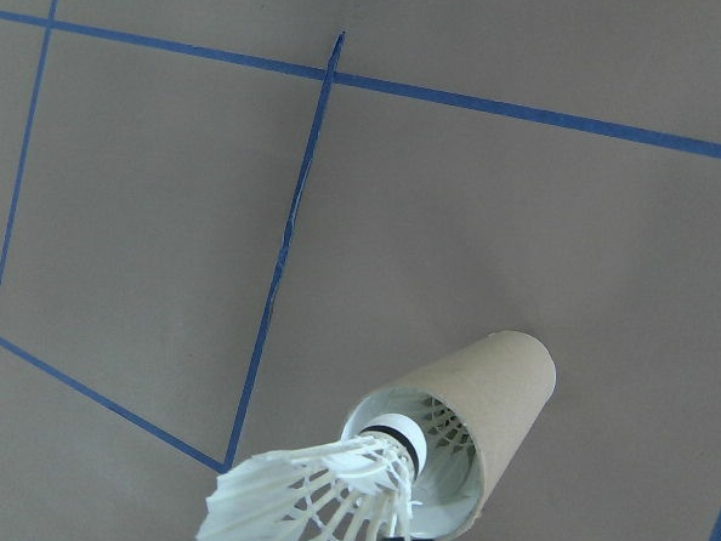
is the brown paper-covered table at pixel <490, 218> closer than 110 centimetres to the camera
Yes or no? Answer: yes
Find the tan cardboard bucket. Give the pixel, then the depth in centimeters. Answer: <490, 396>, 29.1 centimetres
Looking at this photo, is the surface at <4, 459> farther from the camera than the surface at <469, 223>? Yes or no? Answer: yes
